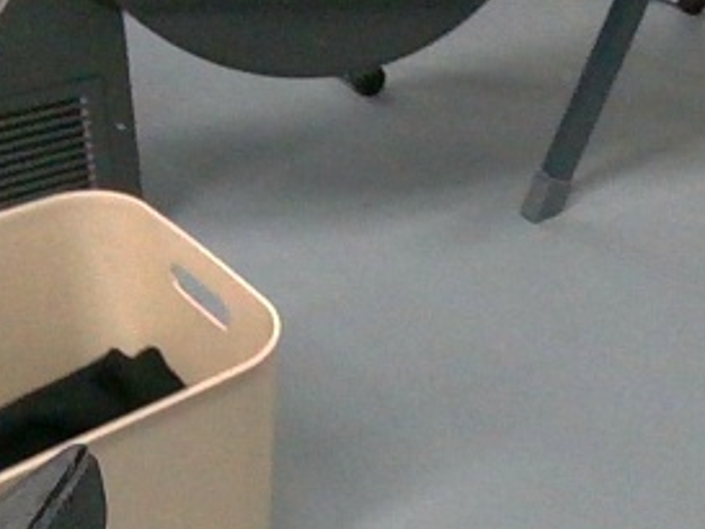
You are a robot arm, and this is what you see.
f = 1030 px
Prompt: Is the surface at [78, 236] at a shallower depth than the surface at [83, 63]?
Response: yes

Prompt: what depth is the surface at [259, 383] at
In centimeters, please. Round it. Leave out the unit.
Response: 62

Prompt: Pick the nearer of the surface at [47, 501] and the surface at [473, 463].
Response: surface at [47, 501]

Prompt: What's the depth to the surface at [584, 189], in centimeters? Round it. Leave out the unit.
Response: 138

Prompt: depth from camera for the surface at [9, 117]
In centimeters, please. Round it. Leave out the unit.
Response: 99

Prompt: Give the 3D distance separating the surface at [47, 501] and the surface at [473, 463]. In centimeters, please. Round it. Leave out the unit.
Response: 84

